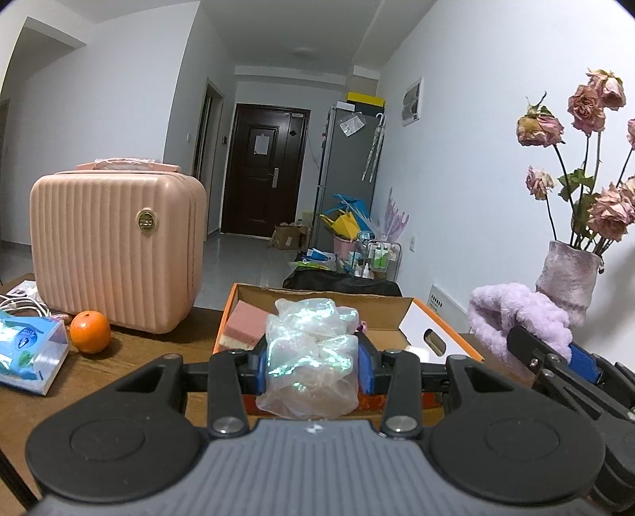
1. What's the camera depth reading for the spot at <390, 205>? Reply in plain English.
About 2.36m from the camera.
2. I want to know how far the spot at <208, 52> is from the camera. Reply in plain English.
That's 2.50m.
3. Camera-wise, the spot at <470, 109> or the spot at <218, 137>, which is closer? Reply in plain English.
The spot at <470, 109> is closer.
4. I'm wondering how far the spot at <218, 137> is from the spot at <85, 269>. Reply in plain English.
roughly 3.92m
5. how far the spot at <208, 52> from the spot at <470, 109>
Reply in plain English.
Approximately 2.85m.
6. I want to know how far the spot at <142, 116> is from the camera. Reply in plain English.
2.10m from the camera.
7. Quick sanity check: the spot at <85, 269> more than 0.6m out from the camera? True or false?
False.
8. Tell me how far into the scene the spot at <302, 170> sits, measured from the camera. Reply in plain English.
About 4.50m.
